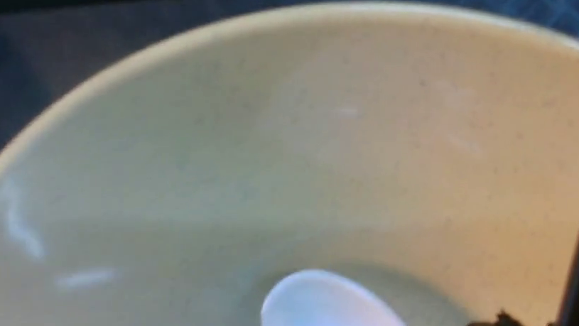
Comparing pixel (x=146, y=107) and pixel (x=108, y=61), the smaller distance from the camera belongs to pixel (x=146, y=107).
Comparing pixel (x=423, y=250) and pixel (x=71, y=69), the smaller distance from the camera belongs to pixel (x=423, y=250).
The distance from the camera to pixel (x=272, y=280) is 20.3cm.
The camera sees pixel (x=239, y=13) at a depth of 20.7cm.
